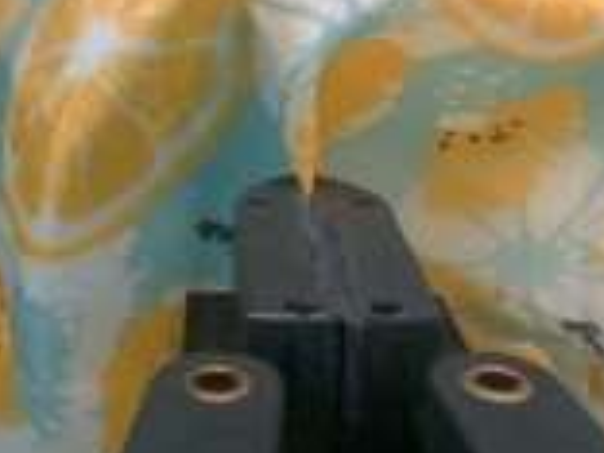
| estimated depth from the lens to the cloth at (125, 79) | 10.6 centimeters. |
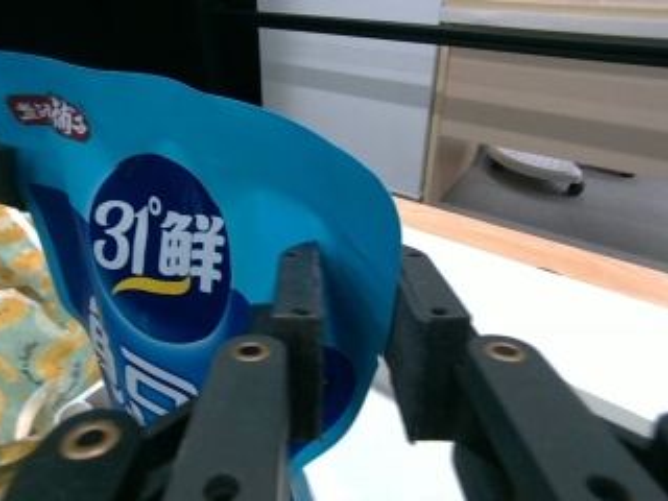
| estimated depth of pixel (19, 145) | 16.3 centimeters. |
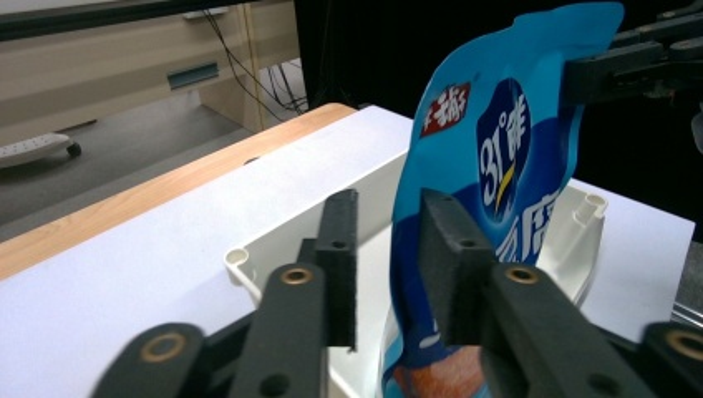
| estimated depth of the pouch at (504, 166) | 15.8 centimeters. |
